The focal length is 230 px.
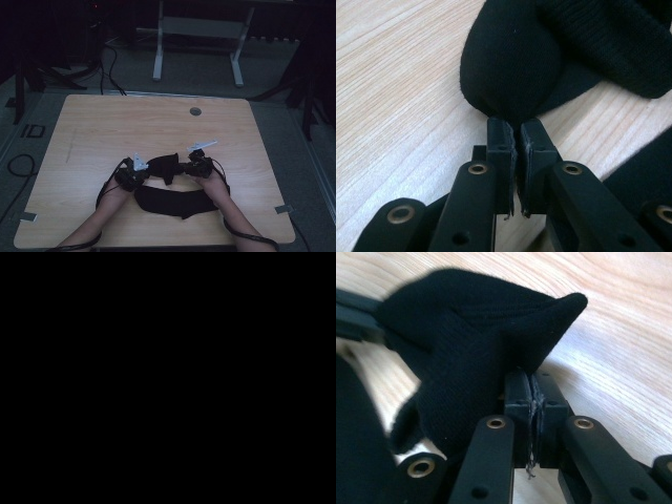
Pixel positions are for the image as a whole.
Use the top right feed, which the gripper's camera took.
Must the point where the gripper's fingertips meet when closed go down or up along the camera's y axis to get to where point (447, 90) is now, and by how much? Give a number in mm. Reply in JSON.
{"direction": "up", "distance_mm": 27}

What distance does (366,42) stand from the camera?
5.70 inches

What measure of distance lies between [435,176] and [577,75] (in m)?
0.085

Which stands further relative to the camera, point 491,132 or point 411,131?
point 411,131

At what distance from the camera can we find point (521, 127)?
9.0cm

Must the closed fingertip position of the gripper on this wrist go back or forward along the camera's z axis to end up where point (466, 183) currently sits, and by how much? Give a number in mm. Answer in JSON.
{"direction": "back", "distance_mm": 49}

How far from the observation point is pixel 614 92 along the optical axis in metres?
0.126

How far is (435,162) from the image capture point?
0.111 m

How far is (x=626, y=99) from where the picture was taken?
124mm

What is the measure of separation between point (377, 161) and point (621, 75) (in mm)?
133

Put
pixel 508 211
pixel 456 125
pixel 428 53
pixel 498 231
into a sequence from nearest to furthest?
pixel 508 211 < pixel 498 231 < pixel 456 125 < pixel 428 53

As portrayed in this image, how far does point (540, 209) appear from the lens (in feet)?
0.256

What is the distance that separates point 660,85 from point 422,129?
125 millimetres

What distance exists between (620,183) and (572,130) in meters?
0.032

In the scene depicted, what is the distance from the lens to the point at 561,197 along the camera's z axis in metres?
0.063

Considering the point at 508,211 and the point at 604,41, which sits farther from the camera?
the point at 604,41

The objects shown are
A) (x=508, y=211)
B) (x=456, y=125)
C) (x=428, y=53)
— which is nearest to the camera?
(x=508, y=211)

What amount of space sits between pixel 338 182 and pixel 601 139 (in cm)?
13.2

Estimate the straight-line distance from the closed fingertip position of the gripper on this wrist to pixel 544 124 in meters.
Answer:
0.019

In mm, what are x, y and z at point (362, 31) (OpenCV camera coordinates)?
(-97, -65, 149)

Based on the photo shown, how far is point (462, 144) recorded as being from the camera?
0.377 feet

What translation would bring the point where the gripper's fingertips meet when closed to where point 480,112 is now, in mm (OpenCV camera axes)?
(-16, -14, 9)

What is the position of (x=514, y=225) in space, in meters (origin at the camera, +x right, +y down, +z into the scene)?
(0.004, 0.043, 0.099)

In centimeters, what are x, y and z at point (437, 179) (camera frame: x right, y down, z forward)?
(-3.2, 2.6, 10.8)

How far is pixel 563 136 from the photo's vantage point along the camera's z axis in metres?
0.116

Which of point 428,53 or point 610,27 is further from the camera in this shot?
point 428,53

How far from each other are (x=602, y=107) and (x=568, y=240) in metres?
0.079
